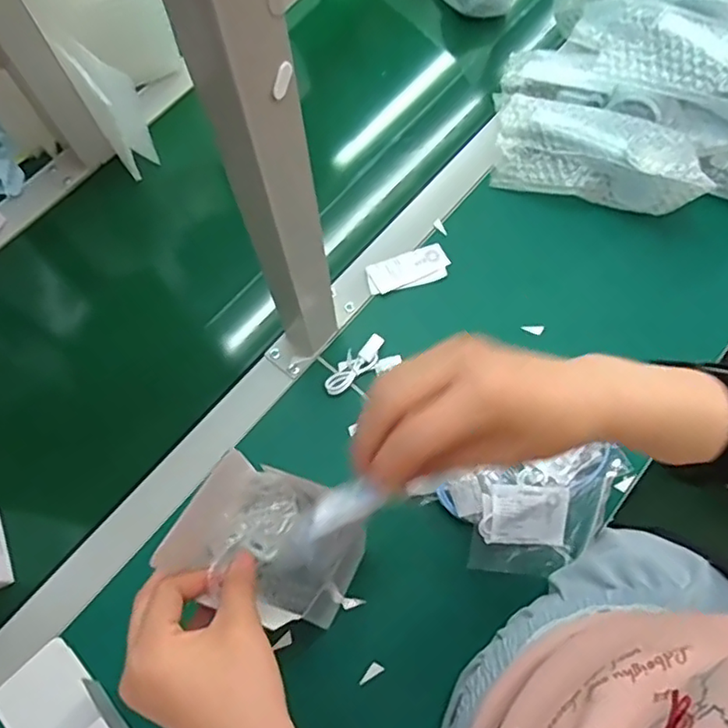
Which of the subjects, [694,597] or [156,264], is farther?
[156,264]

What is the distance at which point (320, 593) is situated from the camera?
0.504m

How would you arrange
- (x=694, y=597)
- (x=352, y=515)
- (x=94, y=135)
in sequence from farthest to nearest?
(x=94, y=135) → (x=694, y=597) → (x=352, y=515)

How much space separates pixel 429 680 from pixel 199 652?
0.269 meters

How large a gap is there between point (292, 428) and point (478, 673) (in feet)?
0.828

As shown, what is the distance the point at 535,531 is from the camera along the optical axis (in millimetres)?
516

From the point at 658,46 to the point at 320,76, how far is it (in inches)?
21.81

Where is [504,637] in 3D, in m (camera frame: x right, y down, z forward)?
(0.102, 0.198, 0.436)

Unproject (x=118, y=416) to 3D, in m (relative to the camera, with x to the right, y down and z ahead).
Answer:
(-0.397, 0.085, 0.974)

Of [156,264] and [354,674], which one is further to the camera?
[156,264]

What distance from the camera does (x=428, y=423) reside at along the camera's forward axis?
0.858 feet

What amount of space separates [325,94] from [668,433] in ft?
2.882

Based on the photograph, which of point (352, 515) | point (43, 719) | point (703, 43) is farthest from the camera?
point (703, 43)

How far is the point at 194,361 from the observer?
102.4 centimetres

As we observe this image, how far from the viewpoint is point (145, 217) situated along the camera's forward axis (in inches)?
34.80

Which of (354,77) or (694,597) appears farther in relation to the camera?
(354,77)

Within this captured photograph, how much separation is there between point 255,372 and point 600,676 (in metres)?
0.389

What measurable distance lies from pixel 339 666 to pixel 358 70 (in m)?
0.857

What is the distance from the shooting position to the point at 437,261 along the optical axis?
618mm

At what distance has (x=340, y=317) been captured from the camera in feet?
1.958

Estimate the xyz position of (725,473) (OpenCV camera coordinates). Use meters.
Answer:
(0.189, 0.057, 0.316)

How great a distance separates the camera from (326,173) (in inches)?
43.78

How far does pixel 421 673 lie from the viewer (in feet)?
1.611
